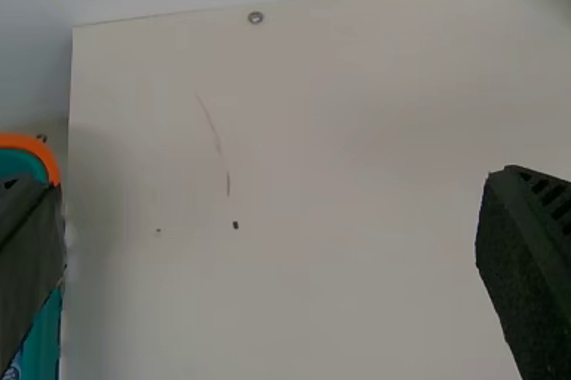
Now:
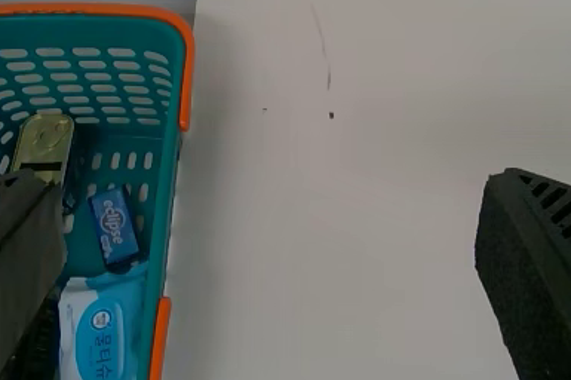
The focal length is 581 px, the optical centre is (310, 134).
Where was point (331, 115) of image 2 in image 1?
[236, 225]
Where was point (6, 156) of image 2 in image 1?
out of view
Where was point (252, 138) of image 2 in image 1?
[146, 269]
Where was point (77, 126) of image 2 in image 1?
out of view
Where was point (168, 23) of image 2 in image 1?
[26, 152]
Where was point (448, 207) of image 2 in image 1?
[379, 313]
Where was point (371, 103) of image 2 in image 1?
[278, 203]
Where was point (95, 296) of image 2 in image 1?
out of view
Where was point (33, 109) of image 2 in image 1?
out of view
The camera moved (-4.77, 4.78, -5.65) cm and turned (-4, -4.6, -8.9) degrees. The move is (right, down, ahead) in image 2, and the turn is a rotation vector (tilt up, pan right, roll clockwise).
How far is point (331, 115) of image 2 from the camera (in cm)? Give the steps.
In image 1: (236, 225)
Lens distortion: small
Without the rotation = (236, 225) rotated by (4, 4.6, 8.9) degrees = (273, 175)
Parallax in y = 175 - 115 = 60 px
Pixels from centre = 175 - 134 = 41 px
Depth = (focal length · move down - pixels from centre · move ahead) / parallax = (581 · 4.78 - 41 · (-5.65)) / 60 = (2777.18 - (-231.65)) / 60 = 3008.83 / 60 = 50.1 cm
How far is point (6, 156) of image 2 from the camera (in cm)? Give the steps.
In image 1: out of view, so can't triangulate
Estimated depth ≈ 60.3 cm
